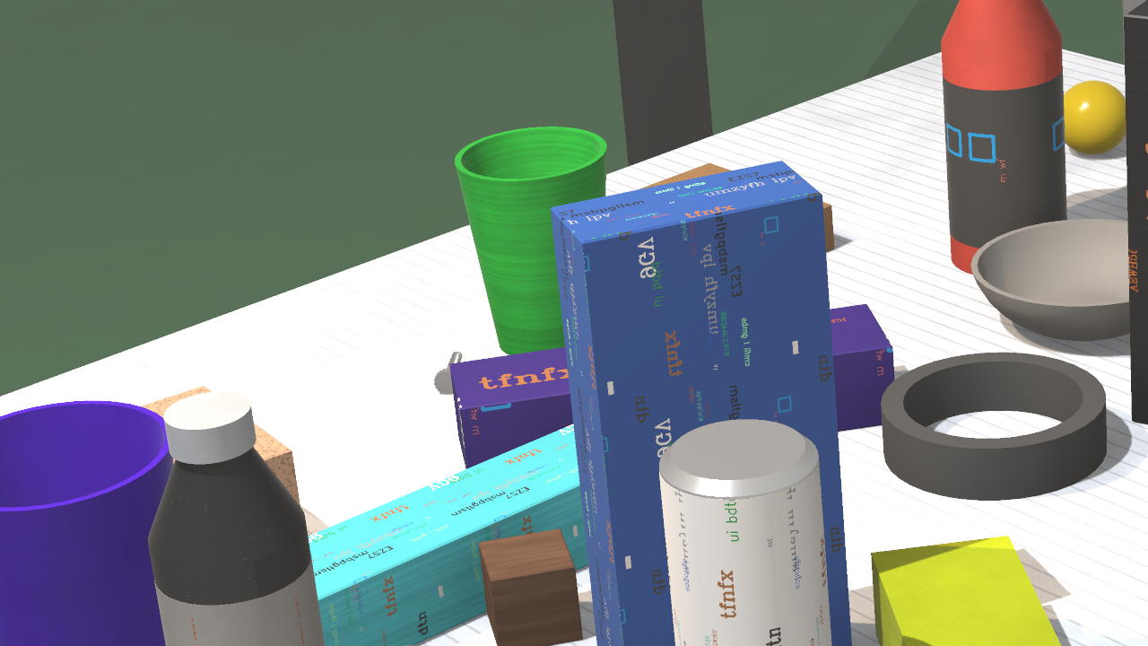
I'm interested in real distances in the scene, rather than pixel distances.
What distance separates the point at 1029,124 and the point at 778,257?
1.295 ft

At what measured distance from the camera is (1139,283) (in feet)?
3.918

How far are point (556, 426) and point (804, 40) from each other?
2546 mm

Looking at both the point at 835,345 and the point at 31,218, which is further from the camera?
the point at 31,218

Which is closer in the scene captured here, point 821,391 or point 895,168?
point 821,391

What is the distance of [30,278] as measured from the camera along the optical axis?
10.501 feet

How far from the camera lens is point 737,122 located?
3450mm

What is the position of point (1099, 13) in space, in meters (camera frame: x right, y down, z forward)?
(0.688, -0.406, 3.702)

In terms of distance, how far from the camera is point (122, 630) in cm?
103.7

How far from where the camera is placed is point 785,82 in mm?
3570

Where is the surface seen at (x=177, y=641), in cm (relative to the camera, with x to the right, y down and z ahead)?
(-13.8, 11.0, 97.9)

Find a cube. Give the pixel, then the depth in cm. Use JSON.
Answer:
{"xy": [531, 589], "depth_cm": 108.4}

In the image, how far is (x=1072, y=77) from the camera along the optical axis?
5.370ft

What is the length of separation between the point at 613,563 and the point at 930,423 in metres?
0.268

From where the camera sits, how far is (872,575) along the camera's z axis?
1.122 m

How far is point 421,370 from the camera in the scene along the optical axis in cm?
134.6

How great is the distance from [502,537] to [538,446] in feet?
0.211

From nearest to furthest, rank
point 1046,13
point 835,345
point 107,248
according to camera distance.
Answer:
point 835,345
point 1046,13
point 107,248
